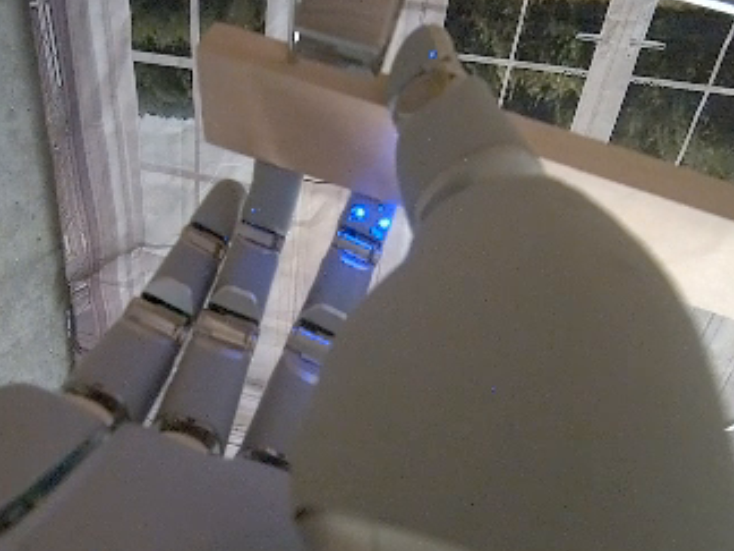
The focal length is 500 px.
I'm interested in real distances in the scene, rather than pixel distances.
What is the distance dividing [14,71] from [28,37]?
0.166 feet

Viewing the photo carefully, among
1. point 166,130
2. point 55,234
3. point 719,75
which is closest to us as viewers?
point 719,75

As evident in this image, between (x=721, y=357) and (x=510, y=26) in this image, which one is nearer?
(x=510, y=26)

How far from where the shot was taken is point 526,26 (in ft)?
1.849

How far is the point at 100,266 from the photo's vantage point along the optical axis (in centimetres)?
72.8

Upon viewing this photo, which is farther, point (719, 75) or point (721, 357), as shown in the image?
point (721, 357)

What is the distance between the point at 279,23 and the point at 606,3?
0.329 metres

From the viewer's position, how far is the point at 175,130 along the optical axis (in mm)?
643

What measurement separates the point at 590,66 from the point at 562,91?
0.099 ft

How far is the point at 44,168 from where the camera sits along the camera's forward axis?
723 mm

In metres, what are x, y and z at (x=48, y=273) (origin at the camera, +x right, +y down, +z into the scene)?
(-0.513, -0.003, 0.761)

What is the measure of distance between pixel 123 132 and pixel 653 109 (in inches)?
24.17

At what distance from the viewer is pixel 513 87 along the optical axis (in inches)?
23.01

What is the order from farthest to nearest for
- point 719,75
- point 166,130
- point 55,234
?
point 55,234 > point 166,130 > point 719,75

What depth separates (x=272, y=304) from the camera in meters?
0.712

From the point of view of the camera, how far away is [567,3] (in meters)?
0.555

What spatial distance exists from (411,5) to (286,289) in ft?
1.131

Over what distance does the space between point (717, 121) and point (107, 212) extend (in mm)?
733

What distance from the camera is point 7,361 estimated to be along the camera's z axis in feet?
2.252

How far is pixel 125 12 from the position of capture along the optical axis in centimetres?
59.4

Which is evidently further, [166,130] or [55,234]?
[55,234]

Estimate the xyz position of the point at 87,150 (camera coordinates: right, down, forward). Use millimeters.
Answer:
(-379, -153, 662)

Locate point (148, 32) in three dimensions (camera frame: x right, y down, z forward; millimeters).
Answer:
(-260, -260, 602)
